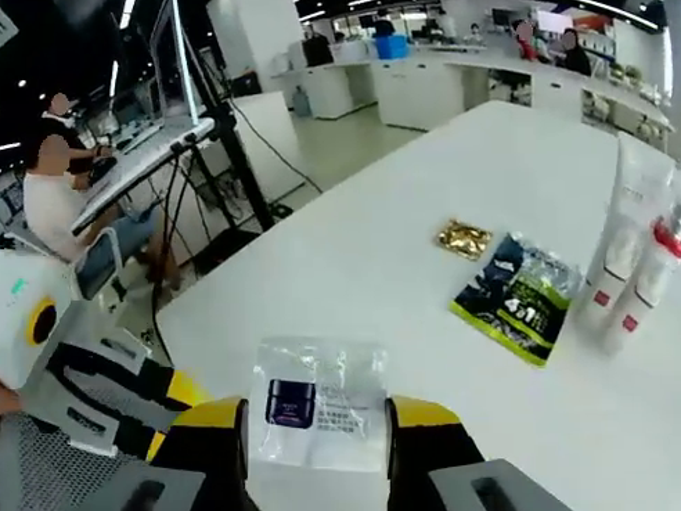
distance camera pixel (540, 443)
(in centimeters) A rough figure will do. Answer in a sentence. From the viewpoint of this photo, pixel (540, 443) is 16 cm away.
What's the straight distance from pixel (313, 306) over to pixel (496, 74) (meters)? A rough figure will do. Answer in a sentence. The actual distance between pixel (313, 306) and pixel (496, 74) is close to 3.93 m.
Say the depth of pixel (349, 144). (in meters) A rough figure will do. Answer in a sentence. The camera is separated from pixel (349, 144) by 2.72 m.
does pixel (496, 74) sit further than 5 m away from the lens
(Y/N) N
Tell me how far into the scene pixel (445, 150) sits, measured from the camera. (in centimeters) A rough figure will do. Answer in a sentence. In camera coordinates, pixel (445, 150) has a depth of 56 cm.
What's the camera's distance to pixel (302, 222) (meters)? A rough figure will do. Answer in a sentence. The distance between the lens and pixel (302, 222) is 0.45 m.
